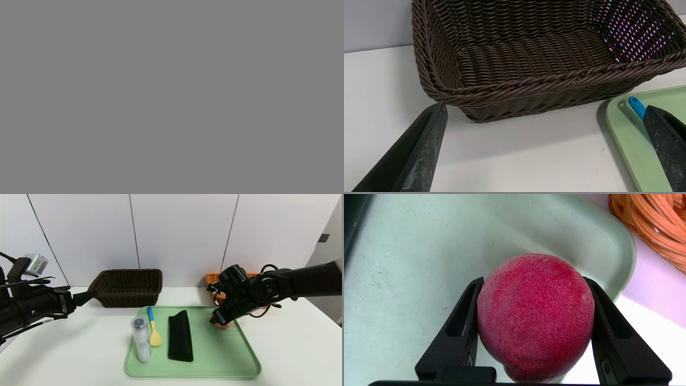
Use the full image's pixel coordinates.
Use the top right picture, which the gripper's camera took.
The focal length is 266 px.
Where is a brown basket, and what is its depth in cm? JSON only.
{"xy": [549, 40], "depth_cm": 41.2}
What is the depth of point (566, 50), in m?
0.40
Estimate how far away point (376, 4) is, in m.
0.35
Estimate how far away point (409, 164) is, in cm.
8.2
